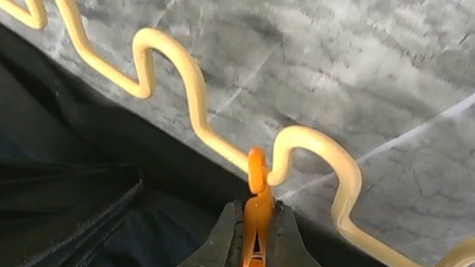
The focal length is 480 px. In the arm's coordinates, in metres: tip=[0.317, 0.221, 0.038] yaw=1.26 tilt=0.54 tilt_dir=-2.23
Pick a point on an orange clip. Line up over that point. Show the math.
Orange clip: pixel (258, 211)
Going straight down, the gripper lands at: (291, 175)
Error right in the picture ~ 0.006 m, after correcting for the viewing angle (in raw pixels, the point is left of the landing spot)
Error up in the picture ~ 0.014 m, after correcting for the viewing angle (in raw pixels, the point is below the landing spot)
Picture right, in the arm's axes = (cos(yaw), sin(yaw)) = (cos(1.26), sin(1.26)) = (0.306, 0.952)
Picture up, in the arm's axes = (-sin(yaw), cos(yaw)) = (-0.952, 0.306)
Move = error right * picture right + error up * picture up = 0.006 * (0.306, 0.952) + 0.014 * (-0.952, 0.306) = (-0.011, 0.010) m
New position = tip + move = (0.317, 0.221) + (-0.011, 0.010) = (0.306, 0.231) m
Distance to move = sqrt((-0.011)**2 + 0.010**2) = 0.015 m
Already lined up (within 0.02 m)? 0.015 < 0.02, so yes
